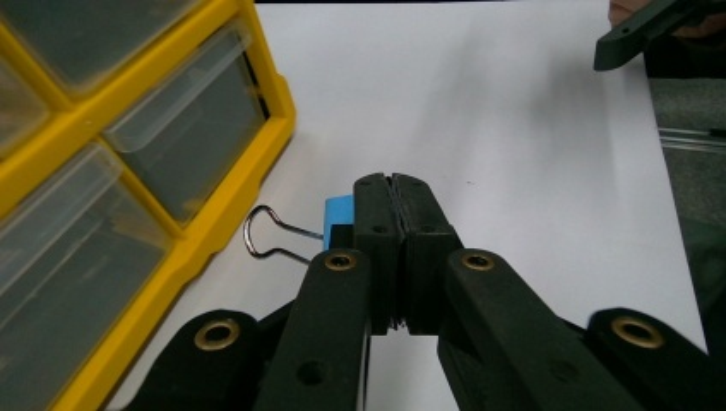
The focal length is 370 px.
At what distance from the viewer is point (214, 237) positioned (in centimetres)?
23.6

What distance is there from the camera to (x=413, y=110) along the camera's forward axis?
0.317 metres

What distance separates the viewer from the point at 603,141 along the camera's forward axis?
267 mm

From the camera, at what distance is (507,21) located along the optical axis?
0.390 meters

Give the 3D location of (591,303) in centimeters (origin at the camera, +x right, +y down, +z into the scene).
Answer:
(12.1, 5.2, 19.6)

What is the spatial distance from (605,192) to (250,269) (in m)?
0.233

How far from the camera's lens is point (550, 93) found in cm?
30.8

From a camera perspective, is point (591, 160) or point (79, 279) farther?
point (591, 160)

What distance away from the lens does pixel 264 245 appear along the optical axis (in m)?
0.247

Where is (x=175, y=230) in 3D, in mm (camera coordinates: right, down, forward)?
(-111, 14, 218)

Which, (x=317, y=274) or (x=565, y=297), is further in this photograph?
(x=565, y=297)

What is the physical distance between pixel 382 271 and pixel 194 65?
0.590ft

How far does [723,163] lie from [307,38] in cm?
130.2

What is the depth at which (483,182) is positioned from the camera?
10.14 inches

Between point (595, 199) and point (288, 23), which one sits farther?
point (288, 23)

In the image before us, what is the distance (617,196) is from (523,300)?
0.219 metres

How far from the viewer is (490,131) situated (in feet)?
0.947

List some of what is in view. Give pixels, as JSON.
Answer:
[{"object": "blue clip", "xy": [339, 211]}]
